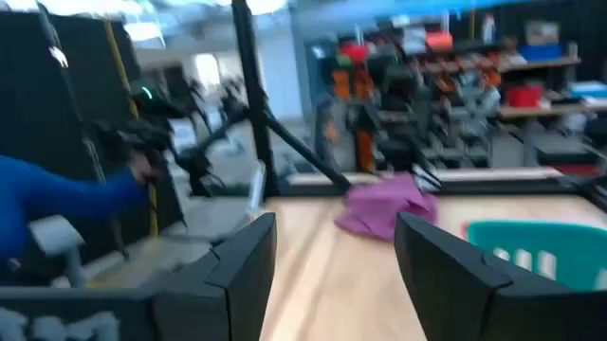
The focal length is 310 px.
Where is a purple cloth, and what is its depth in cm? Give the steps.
Pixel: (386, 198)
Endpoints: (335, 224), (433, 197)
Span in pixels = √((433 - 335)² + (224 - 197)²) = 102 px
True span ≈ 21.4 cm
Distance = focal length × true span / span in pixels = 310 × 21.4 / 102 = 65.0 cm
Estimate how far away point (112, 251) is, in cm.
229.7
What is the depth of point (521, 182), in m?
0.715
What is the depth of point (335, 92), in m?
2.886
